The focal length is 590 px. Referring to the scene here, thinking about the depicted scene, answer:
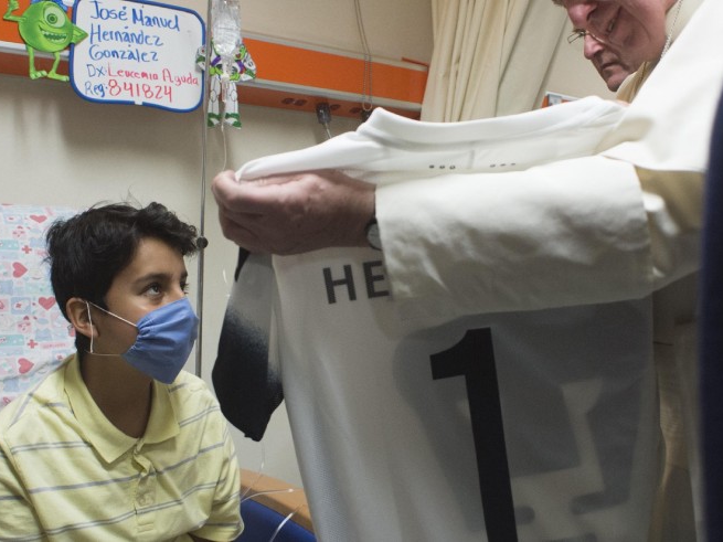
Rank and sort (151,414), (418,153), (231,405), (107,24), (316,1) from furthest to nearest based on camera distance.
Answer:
(316,1) > (107,24) > (151,414) > (231,405) > (418,153)

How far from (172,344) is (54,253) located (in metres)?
0.41

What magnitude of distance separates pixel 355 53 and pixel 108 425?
1.61 metres

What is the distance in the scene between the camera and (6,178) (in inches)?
69.3

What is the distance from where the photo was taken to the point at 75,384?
51.2 inches

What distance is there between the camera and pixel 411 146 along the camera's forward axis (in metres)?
0.61

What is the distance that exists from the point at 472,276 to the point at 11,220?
5.31 feet

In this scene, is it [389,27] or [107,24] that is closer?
[107,24]

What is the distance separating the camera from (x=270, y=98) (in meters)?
2.09

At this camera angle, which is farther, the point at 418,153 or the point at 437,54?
the point at 437,54

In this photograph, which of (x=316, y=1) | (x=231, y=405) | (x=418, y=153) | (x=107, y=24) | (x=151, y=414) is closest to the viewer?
(x=418, y=153)

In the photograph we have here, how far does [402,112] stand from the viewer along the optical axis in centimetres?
239

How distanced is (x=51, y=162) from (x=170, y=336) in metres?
0.85

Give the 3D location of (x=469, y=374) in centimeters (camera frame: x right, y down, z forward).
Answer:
(12, 12, 68)

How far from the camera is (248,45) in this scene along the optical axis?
2.03 m

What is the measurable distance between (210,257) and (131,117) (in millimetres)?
522

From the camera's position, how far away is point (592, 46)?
4.04 feet

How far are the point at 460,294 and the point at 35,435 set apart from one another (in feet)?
3.39

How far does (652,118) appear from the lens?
58 centimetres

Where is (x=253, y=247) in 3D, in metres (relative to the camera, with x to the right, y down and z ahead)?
(-0.12, -0.03, 0.66)

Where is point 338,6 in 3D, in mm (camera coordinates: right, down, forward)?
(-89, -1015, 2265)

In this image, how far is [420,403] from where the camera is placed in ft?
2.30

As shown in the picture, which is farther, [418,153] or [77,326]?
[77,326]
